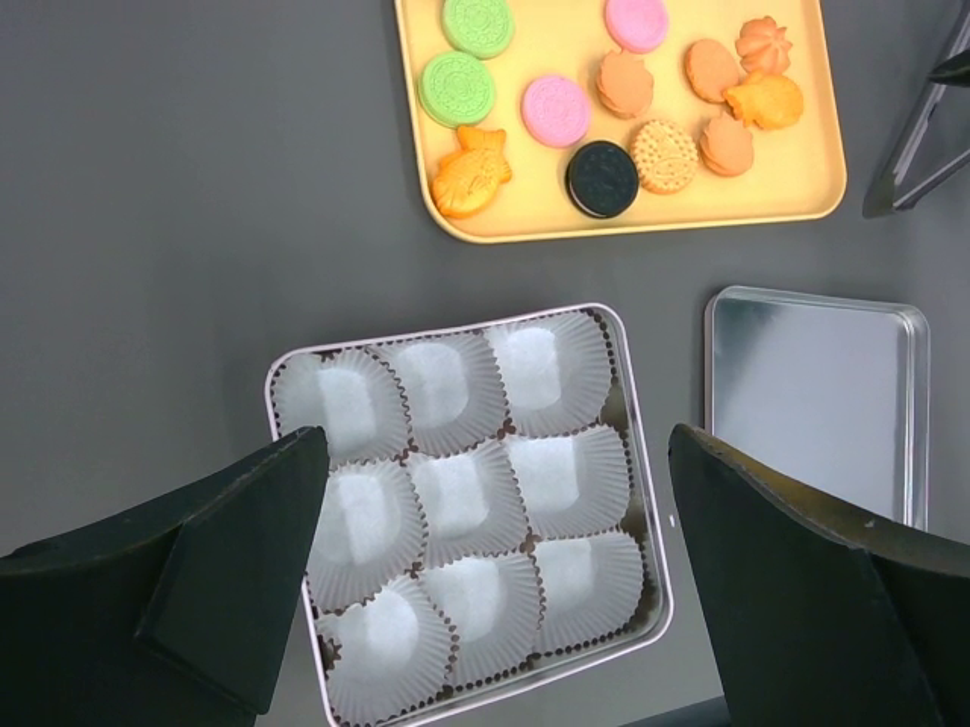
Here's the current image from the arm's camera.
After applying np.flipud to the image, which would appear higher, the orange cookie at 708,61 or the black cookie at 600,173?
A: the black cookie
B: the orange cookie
A
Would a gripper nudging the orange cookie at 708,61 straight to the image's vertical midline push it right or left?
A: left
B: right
A
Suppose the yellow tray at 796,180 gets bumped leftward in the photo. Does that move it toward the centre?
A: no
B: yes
B
